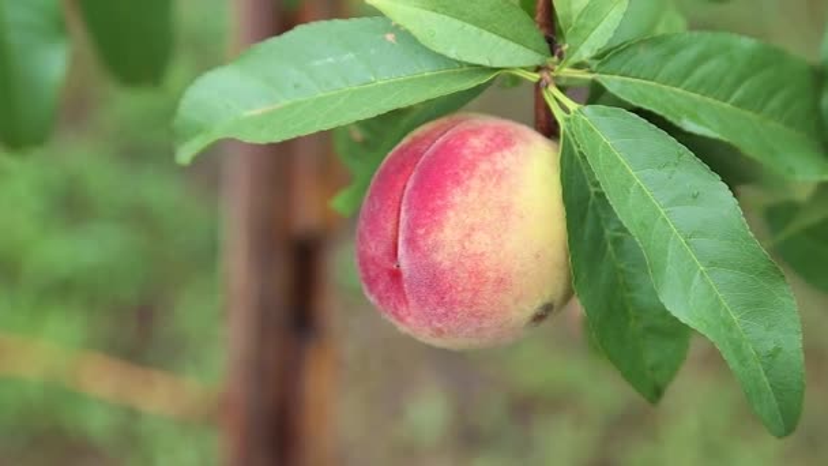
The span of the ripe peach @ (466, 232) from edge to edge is 0.068 metres.
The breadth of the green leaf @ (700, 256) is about 0.029 metres.
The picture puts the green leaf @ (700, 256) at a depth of 0.421 metres.
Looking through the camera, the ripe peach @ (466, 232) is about 0.448 metres away.
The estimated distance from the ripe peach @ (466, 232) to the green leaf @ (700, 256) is 0.068 metres.
